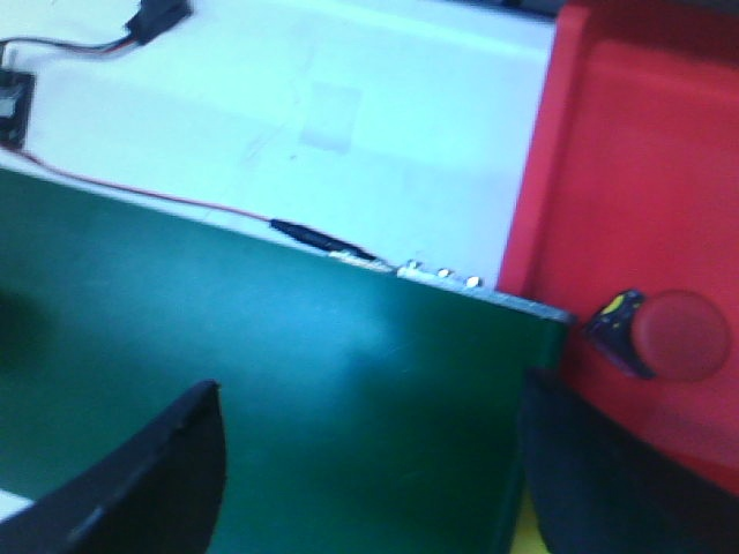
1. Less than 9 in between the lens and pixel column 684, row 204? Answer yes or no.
no
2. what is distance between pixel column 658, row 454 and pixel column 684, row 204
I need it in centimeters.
approx 27 cm
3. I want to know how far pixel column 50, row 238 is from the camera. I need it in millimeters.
It's roughly 268 mm from the lens.
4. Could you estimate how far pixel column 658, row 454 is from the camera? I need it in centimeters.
About 8 cm from the camera.
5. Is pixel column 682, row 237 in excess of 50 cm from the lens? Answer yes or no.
no
